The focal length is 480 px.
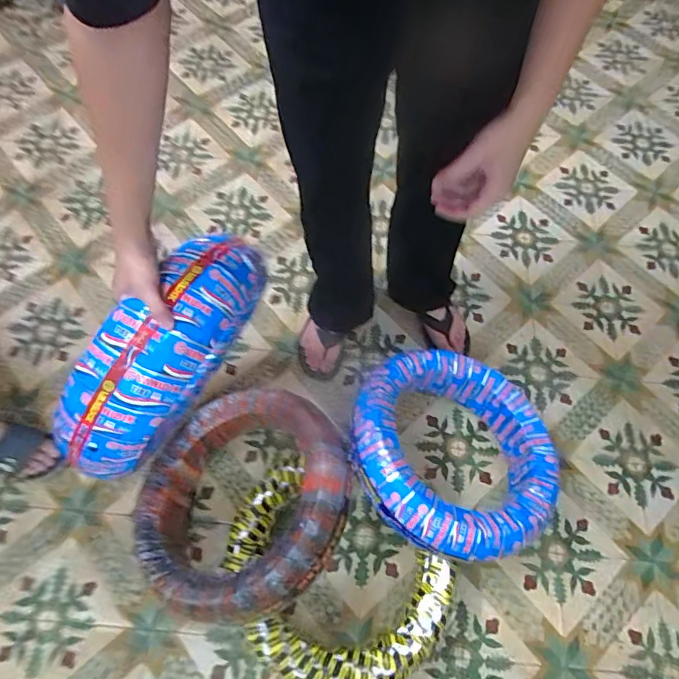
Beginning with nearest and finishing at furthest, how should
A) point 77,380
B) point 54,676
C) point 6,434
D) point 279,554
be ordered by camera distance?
point 77,380
point 279,554
point 54,676
point 6,434

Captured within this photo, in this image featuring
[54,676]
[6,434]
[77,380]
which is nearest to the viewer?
[77,380]

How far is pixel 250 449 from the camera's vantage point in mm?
1070

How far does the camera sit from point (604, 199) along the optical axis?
1368mm

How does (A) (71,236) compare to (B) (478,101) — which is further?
(A) (71,236)

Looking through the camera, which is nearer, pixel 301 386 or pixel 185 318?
pixel 185 318

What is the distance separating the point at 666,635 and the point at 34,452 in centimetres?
134.4

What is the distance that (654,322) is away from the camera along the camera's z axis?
122.8cm

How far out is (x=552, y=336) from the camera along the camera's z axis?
1.201 meters

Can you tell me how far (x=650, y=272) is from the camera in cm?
128.8

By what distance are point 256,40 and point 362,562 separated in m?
1.603

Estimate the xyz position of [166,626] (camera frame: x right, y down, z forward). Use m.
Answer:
(-0.330, 0.549, 0.927)

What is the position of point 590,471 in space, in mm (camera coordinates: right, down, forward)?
(560, 293, 1080)

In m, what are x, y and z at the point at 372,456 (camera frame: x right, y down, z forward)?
(0.058, 0.204, 0.845)

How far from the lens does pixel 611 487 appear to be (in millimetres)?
1063

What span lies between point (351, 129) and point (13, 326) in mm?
968

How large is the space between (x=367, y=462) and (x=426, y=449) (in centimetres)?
28.8

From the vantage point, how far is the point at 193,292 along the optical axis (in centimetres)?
64.3

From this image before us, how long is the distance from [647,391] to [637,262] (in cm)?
37.1

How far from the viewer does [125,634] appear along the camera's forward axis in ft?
3.036

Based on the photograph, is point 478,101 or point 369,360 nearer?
point 478,101

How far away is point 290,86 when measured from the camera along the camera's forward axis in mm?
633

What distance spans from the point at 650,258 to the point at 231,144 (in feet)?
3.988
